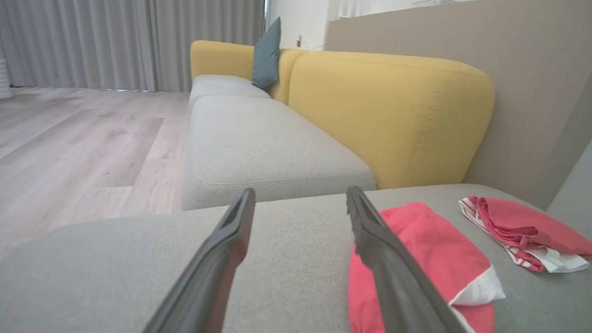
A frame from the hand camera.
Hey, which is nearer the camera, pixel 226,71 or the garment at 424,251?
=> The garment at 424,251, it seems.
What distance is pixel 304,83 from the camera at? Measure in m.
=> Looks like 1.36 m.
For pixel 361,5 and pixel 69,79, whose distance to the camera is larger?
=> The more distant is pixel 69,79.
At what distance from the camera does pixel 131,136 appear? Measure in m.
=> Looks like 1.64 m.
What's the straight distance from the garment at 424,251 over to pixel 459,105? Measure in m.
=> approx 0.58 m
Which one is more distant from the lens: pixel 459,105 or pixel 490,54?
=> I'd go with pixel 490,54.
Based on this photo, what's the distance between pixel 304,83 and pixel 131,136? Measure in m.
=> 1.26 m or so.
